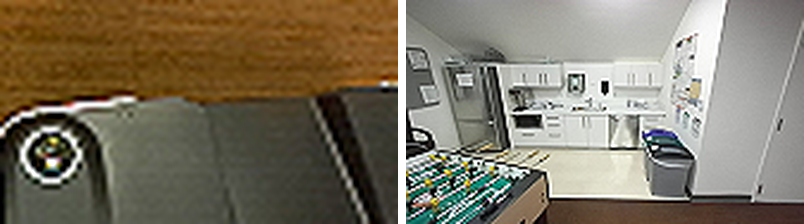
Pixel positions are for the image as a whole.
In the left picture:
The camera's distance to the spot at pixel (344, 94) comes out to 605 millimeters.
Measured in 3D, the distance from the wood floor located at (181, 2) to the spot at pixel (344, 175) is 467 millimeters.
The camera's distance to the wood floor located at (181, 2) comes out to 882 millimeters.
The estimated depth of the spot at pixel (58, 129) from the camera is 471 millimeters.
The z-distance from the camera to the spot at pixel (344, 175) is 583 millimeters.
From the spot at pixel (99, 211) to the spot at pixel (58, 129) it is 92 millimeters.
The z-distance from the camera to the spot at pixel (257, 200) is 536 millimeters.
